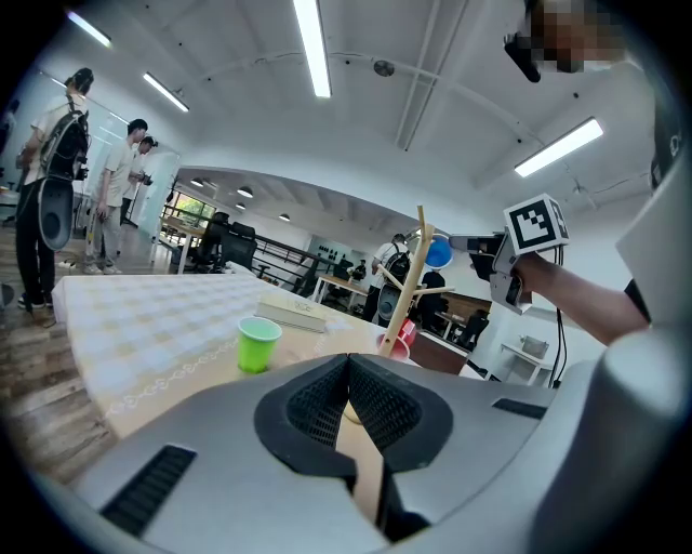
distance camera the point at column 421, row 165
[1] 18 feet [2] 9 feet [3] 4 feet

2

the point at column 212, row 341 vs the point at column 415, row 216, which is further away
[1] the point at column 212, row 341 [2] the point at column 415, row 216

2

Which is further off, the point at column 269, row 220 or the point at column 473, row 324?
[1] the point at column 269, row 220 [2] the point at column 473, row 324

1

